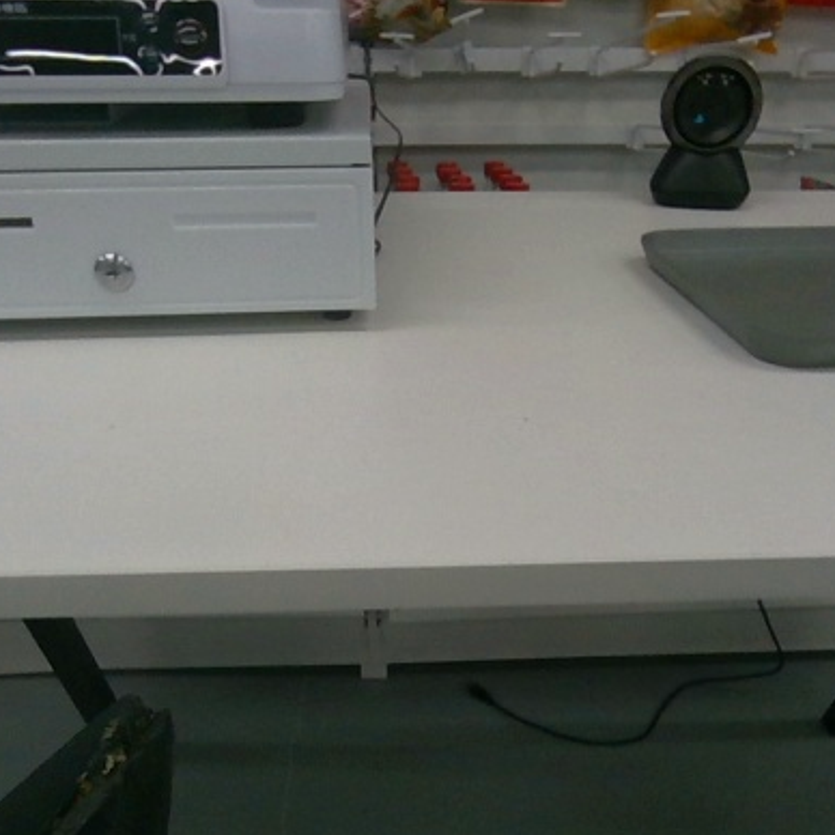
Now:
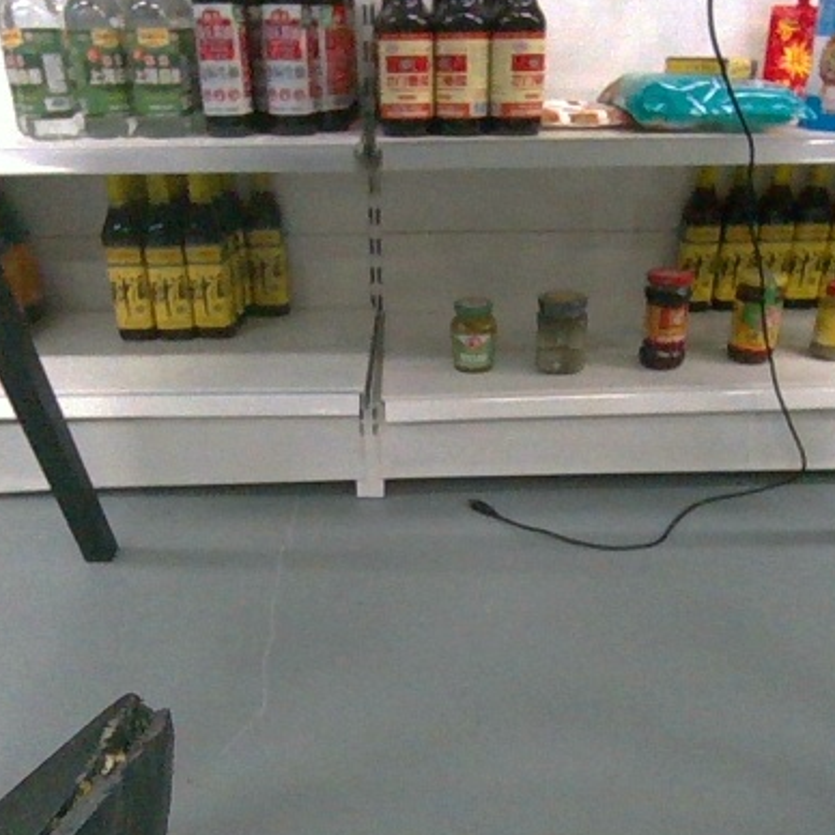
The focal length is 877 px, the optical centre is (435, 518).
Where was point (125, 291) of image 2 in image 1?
hidden
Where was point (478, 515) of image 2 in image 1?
[476, 702]
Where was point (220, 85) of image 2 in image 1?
hidden
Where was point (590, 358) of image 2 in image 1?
hidden
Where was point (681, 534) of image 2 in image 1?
[665, 726]
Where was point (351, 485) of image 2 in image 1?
[356, 669]
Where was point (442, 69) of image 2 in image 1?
hidden
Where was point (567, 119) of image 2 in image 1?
hidden
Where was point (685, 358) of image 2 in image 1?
hidden
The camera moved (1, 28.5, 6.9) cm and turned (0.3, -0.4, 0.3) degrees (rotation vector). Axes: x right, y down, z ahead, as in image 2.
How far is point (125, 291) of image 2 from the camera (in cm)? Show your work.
Match in image 1: hidden, so can't triangulate
Depth ≈ 131.4 cm
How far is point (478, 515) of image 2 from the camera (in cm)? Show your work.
Match in image 1: (476, 702)
Lens distortion: small
Without the rotation = (476, 702) rotated by (-0.3, 0.4, -0.3) degrees = (483, 707)
Shift in y = 707 - 515 = 192 px
Pixels from centre = 707 - 518 = 189 px
Depth = (focal length · move down - pixels from centre · move ahead) / shift = (877 · 28.5 - 189 · 6.9) / 192 = (24994.5 - 1304.1) / 192 = 23690.4 / 192 = 123.4 cm
